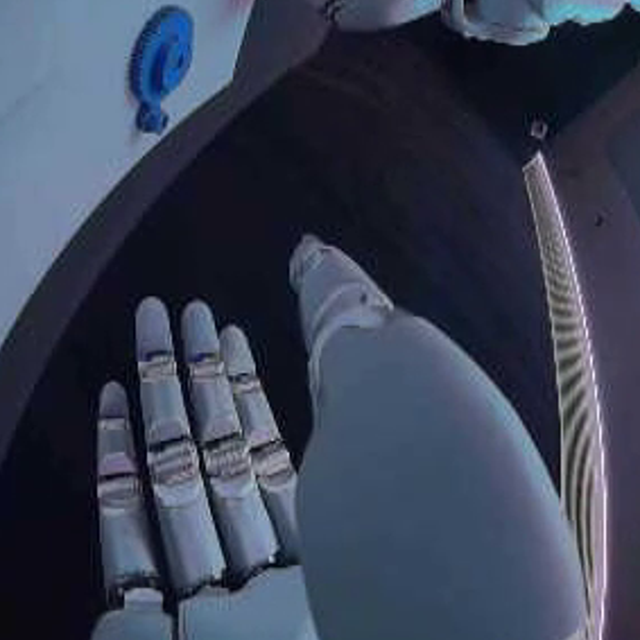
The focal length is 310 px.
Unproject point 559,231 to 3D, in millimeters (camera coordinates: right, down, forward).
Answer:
(1504, -513, 1573)

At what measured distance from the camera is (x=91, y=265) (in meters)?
0.252

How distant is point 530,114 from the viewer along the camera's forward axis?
2049mm

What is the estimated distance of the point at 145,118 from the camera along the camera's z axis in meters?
0.206

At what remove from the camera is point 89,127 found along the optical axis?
15.9 centimetres

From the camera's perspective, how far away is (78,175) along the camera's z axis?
170mm

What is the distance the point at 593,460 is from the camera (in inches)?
33.48

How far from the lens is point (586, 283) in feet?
4.113

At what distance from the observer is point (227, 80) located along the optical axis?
326mm

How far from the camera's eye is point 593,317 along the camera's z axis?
114.4 cm
